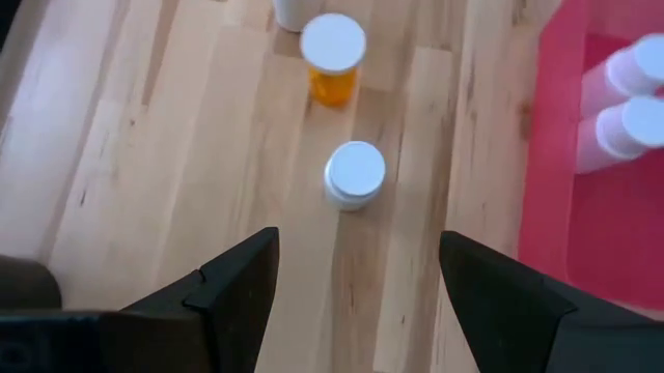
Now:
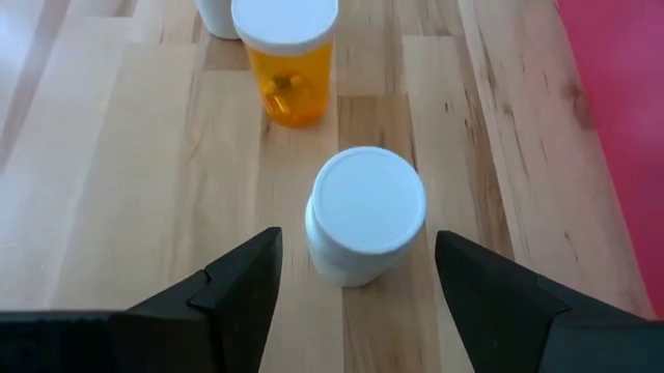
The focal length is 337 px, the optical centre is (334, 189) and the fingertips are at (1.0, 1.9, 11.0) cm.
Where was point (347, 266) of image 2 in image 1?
[343, 201]
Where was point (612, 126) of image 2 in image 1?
[540, 141]
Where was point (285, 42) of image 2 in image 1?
[330, 69]
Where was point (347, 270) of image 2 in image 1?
[342, 203]
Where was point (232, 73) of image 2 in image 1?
[292, 59]
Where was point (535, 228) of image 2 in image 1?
[465, 198]
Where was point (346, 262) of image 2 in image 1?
[342, 199]
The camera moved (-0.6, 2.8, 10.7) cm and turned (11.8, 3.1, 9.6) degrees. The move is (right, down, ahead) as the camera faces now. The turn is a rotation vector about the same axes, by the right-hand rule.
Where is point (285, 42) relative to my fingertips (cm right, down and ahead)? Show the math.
Match in image 1: (330, 69)
Lens distortion: small
Without the rotation = (330, 69) rotated by (-11.8, -3.1, -9.6) degrees = (299, 146)
Disparity in y = 146 − 42 = 104 px
Pixels from centre = 146 − 189 = -43 px
Depth = (focal length × move down − pixels from centre × move ahead) ÷ disparity = (337 × 2.8 − (-43) × 10.7) ÷ 104 = (943.6 − (-460.1)) ÷ 104 = 1403.7 ÷ 104 = 13.5 cm
Right of the camera = (x − centre x) × depth ÷ focal length = (285 − 334) × 13.5 ÷ 337 = -2.0 cm
Down from the camera = (y − centre y) × depth ÷ focal length = (42 − 189) × 13.5 ÷ 337 = -5.9 cm
From the fingertips = (right, down, depth) − fingertips = (-2.0, -5.9, 13.5) − (1.0, 1.9, 11.0) = (-3.0, -7.8, 2.5) cm
Would closing now pinch that exact spot? no
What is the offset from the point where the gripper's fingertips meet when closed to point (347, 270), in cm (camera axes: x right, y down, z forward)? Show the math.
Match in image 1: (342, 203)
Lens distortion: small
Without the rotation = (342, 203) rotated by (-11.8, -3.1, -9.6) degrees = (332, 274)
Disparity in x = 332 − 347 = -15 px
Pixels from centre = 332 − 334 = -2 px
Depth = (focal length × move right − pixels from centre × move ahead) ÷ disparity = (337 × (-0.6) − (-2) × 10.7) ÷ (-15) = (-202.2 − (-21.4)) ÷ (-15) = -180.8 ÷ (-15) = 12.1 cm
Right of the camera = (x − centre x) × depth ÷ focal length = (347 − 334) × 12.1 ÷ 337 = 0.5 cm
Down from the camera = (y − centre y) × depth ÷ focal length = (270 − 189) × 12.1 ÷ 337 = 2.9 cm
From the fingertips = (right, down, depth) − fingertips = (0.5, 2.9, 12.1) − (1.0, 1.9, 11.0) = (-0.5, 1.0, 1.1) cm
Would closing now pinch that exact spot? maybe
